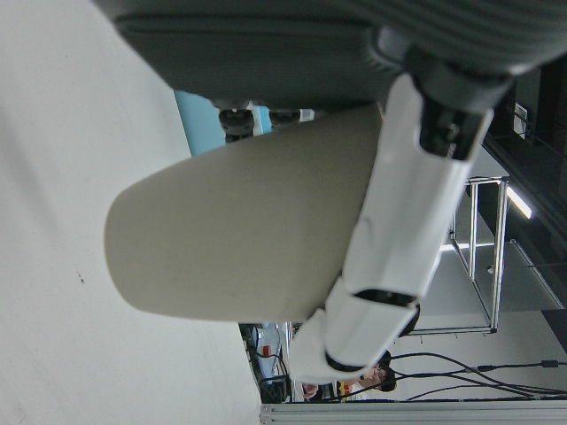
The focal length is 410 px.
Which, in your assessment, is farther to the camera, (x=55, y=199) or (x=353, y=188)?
(x=55, y=199)

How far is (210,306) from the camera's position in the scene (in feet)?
0.42

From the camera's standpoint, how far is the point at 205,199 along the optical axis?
121 millimetres

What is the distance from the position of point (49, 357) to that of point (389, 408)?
696mm

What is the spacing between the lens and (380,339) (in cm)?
9.6

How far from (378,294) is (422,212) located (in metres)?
0.02

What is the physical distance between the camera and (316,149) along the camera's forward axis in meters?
0.11

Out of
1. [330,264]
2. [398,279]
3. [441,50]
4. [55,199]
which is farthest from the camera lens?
[55,199]

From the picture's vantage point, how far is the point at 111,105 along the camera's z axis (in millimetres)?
444

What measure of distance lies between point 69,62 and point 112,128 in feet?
0.26

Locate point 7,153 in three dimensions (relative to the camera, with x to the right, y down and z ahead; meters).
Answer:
(-0.209, -0.043, 0.307)

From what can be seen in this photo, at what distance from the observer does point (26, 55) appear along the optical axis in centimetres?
33.3

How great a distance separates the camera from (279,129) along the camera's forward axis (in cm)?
12.3

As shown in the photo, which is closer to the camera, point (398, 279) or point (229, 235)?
point (398, 279)

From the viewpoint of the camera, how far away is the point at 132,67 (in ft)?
1.62

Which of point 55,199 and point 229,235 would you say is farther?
point 55,199

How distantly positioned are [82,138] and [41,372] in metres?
0.21

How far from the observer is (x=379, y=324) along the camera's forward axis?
0.304ft

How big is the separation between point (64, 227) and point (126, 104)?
0.18m

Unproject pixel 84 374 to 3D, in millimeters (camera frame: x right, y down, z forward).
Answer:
(-179, 146, 366)

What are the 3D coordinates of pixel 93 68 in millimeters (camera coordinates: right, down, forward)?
(-196, -146, 418)

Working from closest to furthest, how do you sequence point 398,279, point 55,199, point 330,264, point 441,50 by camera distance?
1. point 441,50
2. point 398,279
3. point 330,264
4. point 55,199

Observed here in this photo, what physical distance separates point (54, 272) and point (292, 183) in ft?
1.01
